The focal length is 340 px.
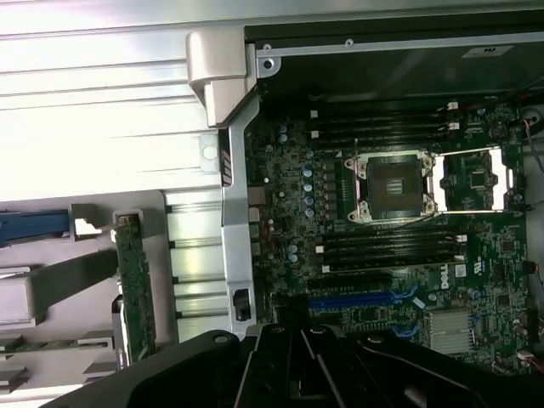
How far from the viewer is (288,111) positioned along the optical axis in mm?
349

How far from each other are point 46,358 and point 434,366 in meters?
0.42

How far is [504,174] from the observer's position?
0.30 m

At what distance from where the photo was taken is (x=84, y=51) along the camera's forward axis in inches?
14.31

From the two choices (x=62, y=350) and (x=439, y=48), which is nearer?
(x=439, y=48)

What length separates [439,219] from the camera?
356 millimetres

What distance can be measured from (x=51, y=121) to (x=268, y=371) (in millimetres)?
399

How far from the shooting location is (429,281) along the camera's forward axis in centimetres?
35.8

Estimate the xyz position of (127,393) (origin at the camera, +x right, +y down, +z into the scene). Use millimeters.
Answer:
(-32, 41, 74)

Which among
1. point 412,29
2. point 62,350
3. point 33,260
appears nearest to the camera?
point 412,29

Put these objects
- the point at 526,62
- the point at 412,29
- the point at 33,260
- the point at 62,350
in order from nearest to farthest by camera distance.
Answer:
the point at 412,29 → the point at 526,62 → the point at 62,350 → the point at 33,260

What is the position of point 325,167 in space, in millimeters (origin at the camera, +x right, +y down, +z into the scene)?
(56, -42, 347)

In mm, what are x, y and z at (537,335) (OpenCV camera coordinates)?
(292, 139, 363)

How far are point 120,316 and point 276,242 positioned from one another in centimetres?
16.2

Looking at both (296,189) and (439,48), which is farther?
(296,189)

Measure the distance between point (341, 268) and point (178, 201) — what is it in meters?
0.19

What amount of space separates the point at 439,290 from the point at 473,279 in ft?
0.12

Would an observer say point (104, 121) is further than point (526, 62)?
Yes

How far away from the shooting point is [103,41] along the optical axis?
363mm

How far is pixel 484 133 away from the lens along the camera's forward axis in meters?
0.35

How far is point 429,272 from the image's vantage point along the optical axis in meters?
0.36

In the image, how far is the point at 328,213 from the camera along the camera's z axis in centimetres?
35.2

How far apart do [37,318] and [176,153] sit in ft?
0.76
